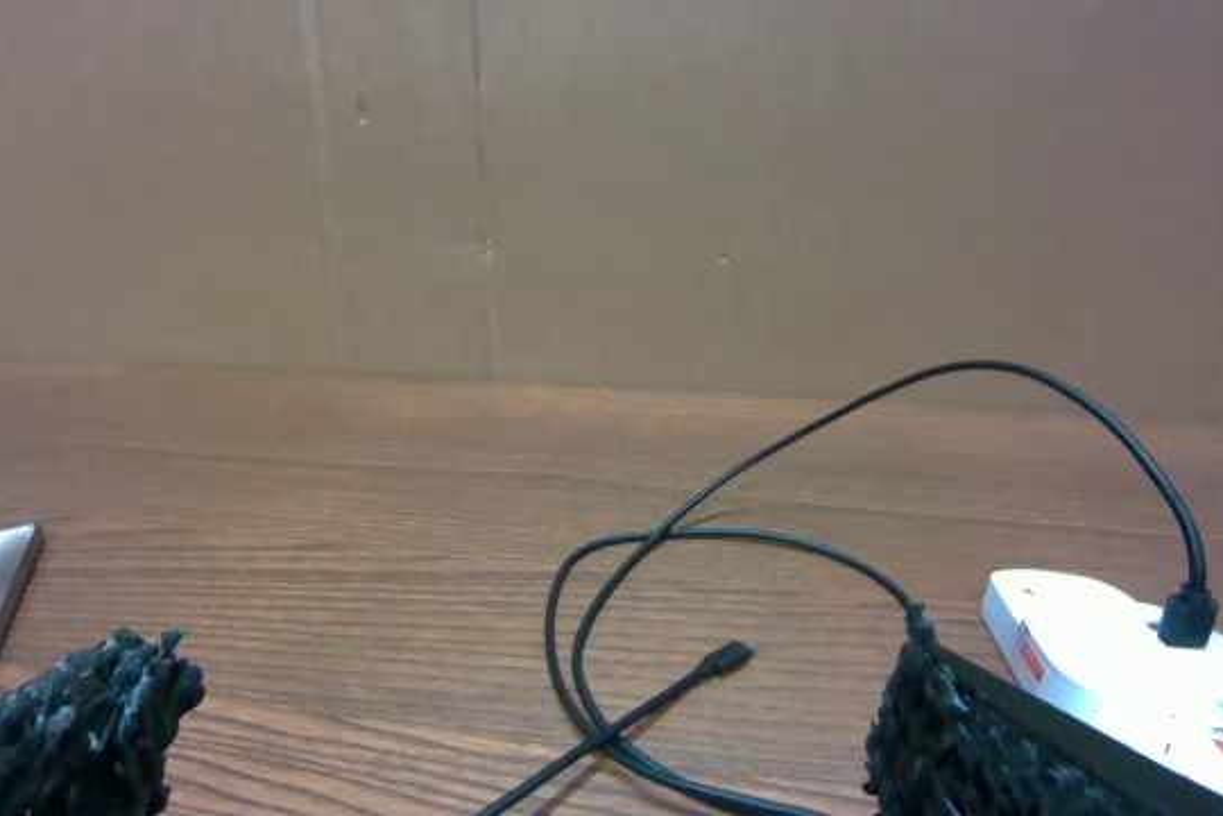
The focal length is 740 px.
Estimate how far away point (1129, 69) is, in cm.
47.7
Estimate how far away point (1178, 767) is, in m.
0.257
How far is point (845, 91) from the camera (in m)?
0.517
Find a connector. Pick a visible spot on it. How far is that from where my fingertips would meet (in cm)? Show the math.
Where the fingertips would meet: at (533, 674), depth ≈ 9.5 cm
Connector: at (1187, 619), depth ≈ 26.3 cm
Forward = object depth − fingertip depth = 26.3 − 9.5 = 16.8 cm
Right of the fingertips ≈ 23.6 cm
Down from the fingertips ≈ 4.3 cm
Total distance = √(forward² + right² + down²) = √(16.8² + 23.6² + 4.3²) = 29.3 cm
